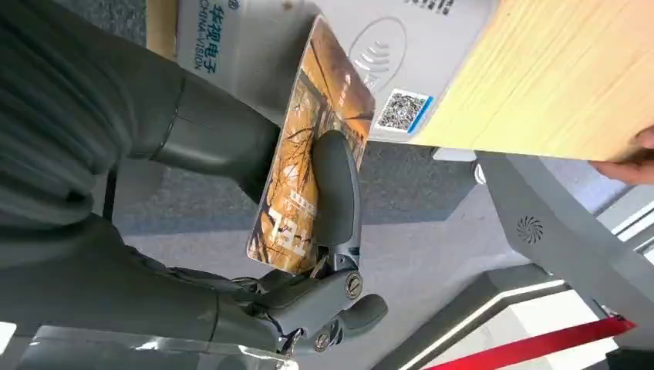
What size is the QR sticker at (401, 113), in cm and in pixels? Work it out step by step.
Real size: about 2.2 cm
Edge pixels: (392, 130), (414, 92)
Size in pixels = sqrt((414 - 392)^2 + (130 - 92)^2) = 44 px
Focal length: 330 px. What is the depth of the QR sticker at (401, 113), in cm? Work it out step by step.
Distance from the camera = focal length * real size / size in pixels = 330 * 2.2 / 44 = 16.5 cm
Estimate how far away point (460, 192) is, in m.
1.818
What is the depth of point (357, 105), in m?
0.146
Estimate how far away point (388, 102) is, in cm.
16.0
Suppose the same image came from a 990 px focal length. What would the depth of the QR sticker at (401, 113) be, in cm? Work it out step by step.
Distance from the camera = focal length * real size / size in pixels = 990 * 2.2 / 44 = 49.5 cm
